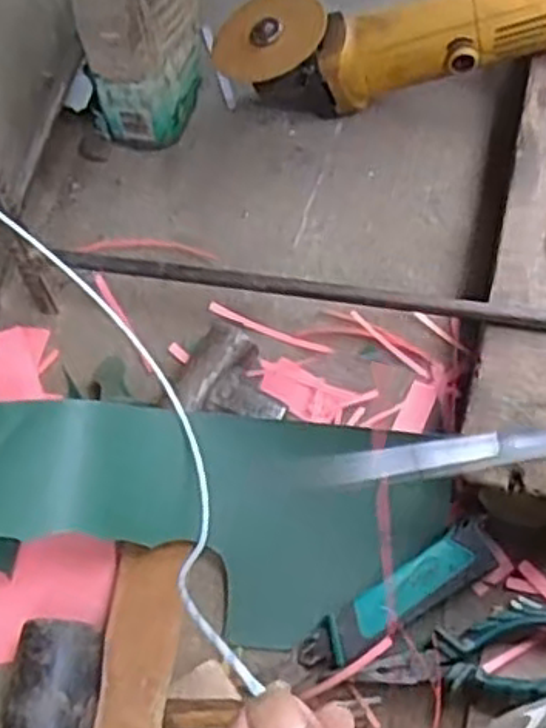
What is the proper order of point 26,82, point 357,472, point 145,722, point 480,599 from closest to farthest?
point 357,472 → point 145,722 → point 480,599 → point 26,82

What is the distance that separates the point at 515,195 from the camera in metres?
0.633

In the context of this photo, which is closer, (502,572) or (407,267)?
(502,572)

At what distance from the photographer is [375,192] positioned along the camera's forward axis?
28.52 inches

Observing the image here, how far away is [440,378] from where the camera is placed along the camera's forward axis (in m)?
0.635

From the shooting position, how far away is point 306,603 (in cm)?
56.7

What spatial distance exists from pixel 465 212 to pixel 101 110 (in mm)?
315

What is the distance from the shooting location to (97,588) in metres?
0.580

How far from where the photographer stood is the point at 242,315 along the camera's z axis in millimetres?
675

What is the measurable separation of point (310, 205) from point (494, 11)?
208mm

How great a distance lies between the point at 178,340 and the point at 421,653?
29.2cm

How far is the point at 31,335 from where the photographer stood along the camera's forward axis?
2.171 feet

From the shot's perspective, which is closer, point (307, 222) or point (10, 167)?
point (10, 167)

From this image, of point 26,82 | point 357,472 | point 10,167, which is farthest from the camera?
point 26,82

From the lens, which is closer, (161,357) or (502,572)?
(502,572)

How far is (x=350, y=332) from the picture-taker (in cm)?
66.0

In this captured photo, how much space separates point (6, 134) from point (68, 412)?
0.228 m

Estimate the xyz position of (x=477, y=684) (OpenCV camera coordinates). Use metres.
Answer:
(0.124, 0.194, 0.524)

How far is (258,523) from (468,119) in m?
0.406

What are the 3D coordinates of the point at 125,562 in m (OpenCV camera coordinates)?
(-0.097, 0.130, 0.572)

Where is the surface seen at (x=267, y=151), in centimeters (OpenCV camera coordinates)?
(-0.5, -18.5, 75.7)

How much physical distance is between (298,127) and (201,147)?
0.088 metres

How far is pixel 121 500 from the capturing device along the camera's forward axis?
534mm
